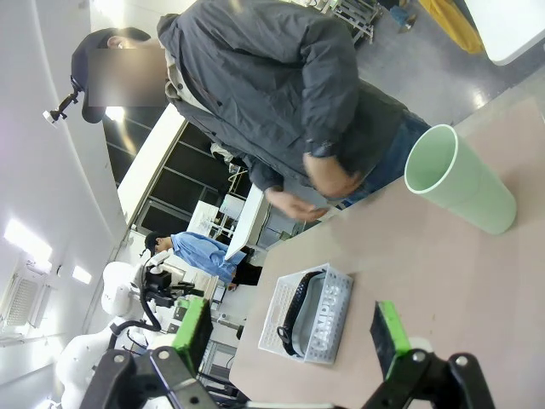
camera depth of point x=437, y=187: 30 cm
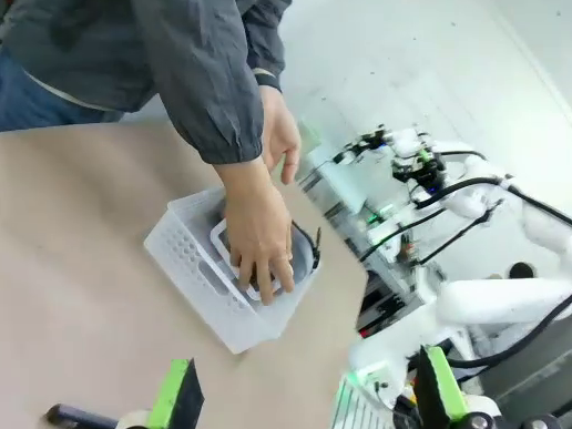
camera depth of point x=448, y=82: 273 cm
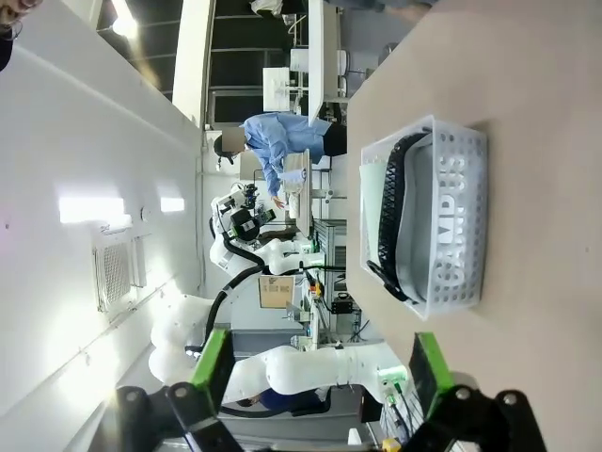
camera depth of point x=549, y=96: 21 cm
